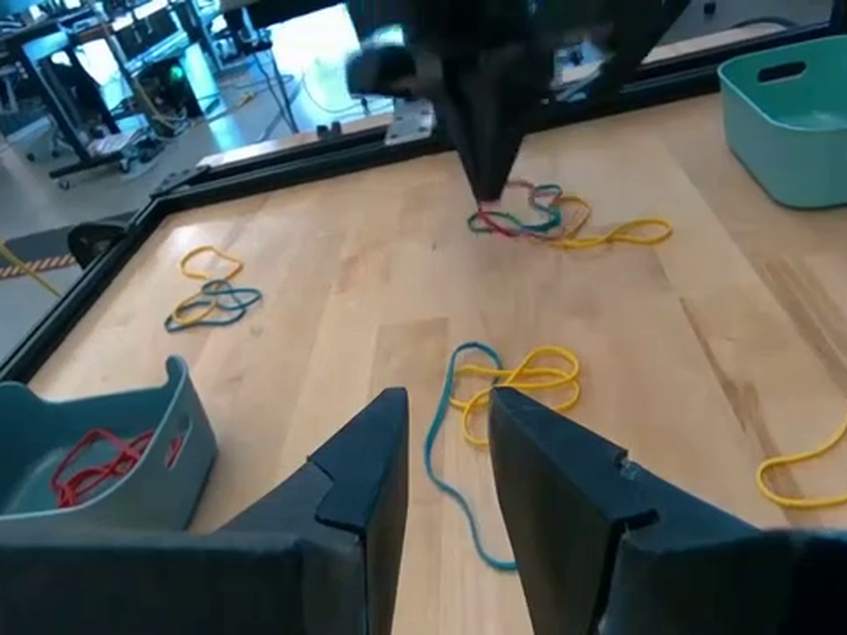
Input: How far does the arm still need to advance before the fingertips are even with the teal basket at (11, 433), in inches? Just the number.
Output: 8.3
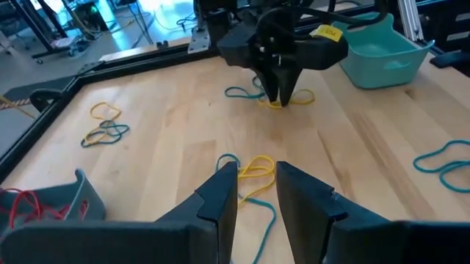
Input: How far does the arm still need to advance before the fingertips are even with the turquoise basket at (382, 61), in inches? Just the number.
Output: 9.5
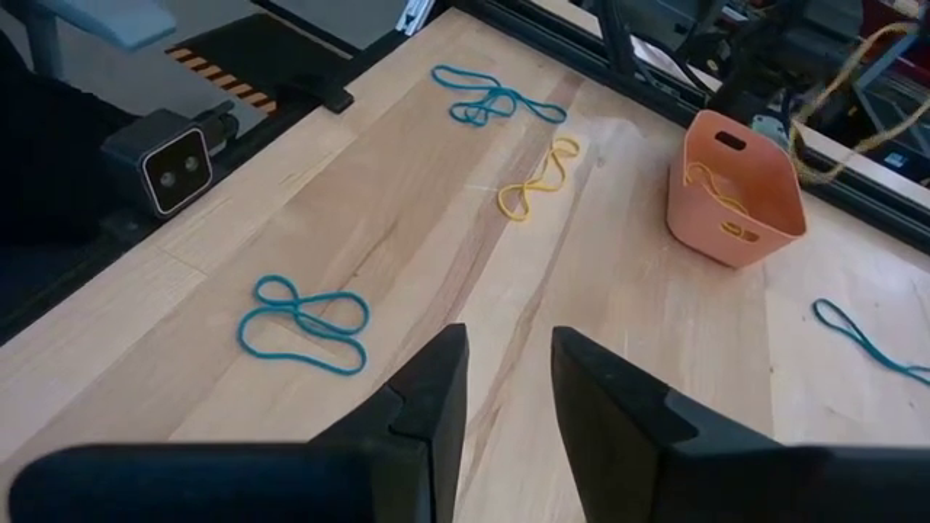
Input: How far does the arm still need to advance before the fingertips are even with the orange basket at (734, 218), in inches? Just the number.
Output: 10.8
